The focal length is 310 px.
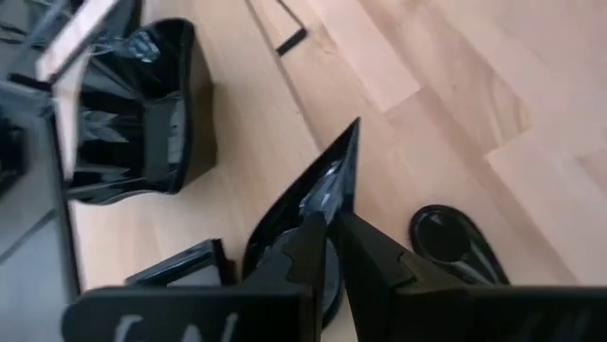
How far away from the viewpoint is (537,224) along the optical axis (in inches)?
8.69

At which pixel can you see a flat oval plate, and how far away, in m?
[450, 237], 0.237 m

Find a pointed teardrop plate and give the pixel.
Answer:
(313, 205)

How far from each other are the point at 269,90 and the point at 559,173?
0.21 m

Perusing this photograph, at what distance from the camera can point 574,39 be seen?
229 mm

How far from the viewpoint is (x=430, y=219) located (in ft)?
0.81

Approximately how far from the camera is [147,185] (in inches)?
5.65

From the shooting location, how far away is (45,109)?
554 millimetres

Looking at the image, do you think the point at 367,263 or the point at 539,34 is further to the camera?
the point at 539,34

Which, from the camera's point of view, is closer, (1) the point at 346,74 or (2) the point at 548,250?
(2) the point at 548,250

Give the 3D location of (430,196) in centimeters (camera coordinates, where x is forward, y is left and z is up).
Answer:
(25.6, -10.4, -1.9)

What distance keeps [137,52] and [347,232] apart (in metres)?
0.15

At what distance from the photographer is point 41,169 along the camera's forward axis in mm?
2280

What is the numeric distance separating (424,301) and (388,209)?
22.8 centimetres

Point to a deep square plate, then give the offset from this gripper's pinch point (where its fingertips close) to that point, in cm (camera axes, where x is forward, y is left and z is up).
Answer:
(142,104), offset (8.4, 11.3, 6.3)

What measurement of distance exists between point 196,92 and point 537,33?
26.3 cm

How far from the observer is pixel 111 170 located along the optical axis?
0.17m

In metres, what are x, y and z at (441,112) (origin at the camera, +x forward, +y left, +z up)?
(0.263, -0.116, 0.053)

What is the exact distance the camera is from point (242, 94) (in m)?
0.17

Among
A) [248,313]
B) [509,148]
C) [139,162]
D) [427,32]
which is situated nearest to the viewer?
[248,313]
